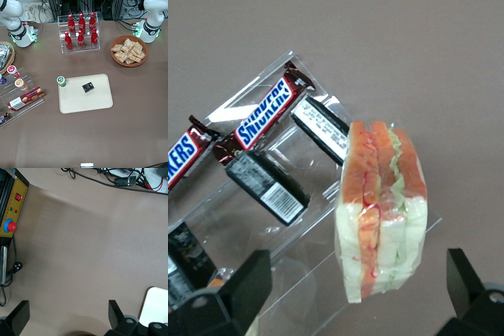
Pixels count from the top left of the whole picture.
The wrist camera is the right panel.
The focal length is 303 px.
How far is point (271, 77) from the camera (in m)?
0.395
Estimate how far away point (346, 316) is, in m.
0.412
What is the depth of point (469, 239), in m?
0.433
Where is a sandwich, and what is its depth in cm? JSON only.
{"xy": [381, 211], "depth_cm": 16.3}
